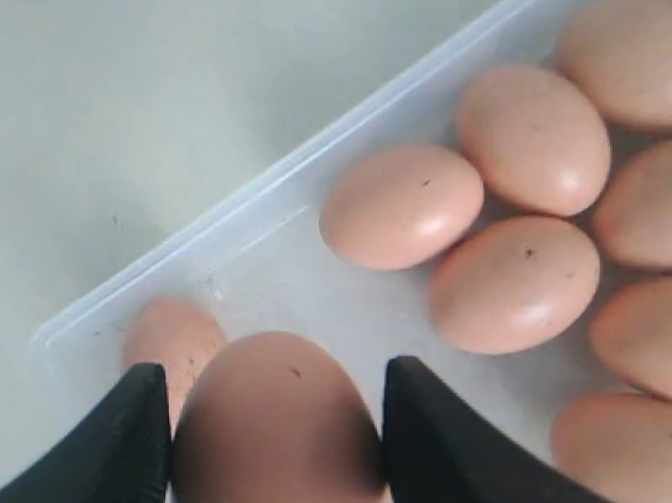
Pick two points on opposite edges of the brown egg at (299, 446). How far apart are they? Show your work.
Actual size: about 3.6 cm
Opposite edges: (175, 446), (380, 446)
Apparent size = 380 - 175 = 205 px
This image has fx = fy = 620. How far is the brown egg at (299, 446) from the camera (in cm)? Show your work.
Distance = focal length * actual size / apparent size = 620 * 3.6 / 205 = 10.9 cm
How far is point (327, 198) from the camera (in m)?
0.221
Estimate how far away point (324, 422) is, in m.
0.105
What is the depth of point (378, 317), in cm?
25.0
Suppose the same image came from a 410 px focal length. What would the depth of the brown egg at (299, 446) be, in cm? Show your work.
Distance = focal length * actual size / apparent size = 410 * 3.6 / 205 = 7.2 cm
